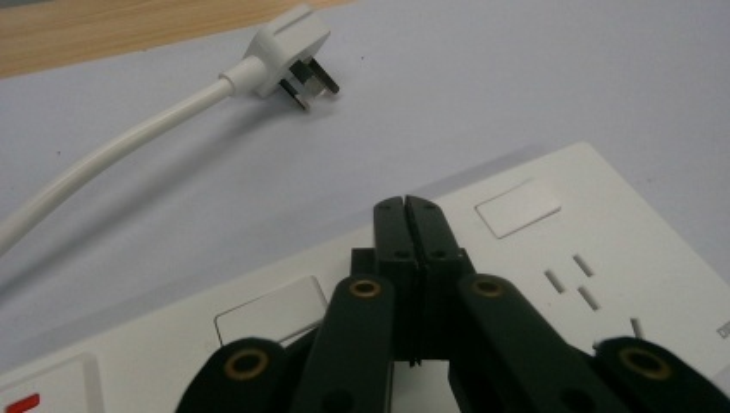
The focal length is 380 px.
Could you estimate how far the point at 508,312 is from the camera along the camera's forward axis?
6.5 centimetres

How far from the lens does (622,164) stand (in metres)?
0.18

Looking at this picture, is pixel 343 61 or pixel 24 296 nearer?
pixel 24 296

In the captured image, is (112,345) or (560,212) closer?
(112,345)

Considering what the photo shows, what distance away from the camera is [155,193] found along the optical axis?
149 mm

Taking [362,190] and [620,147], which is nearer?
[362,190]

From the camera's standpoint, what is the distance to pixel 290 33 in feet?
0.51

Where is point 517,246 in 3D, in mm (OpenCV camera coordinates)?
(50, 13, 122)

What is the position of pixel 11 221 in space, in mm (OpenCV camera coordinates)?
(-109, 4, 114)

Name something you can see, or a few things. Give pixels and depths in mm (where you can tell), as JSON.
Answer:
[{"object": "white cable", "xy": [107, 154]}, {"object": "white plug", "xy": [288, 52], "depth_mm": 152}]

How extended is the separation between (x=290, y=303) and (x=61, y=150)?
0.420ft

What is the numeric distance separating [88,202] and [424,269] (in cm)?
13.8

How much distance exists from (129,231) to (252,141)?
0.06 meters

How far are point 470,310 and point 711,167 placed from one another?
0.20 m

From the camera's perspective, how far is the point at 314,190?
156 mm

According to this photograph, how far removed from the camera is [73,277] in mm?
129

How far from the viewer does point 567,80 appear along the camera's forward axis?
0.686 ft

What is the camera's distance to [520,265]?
119 millimetres
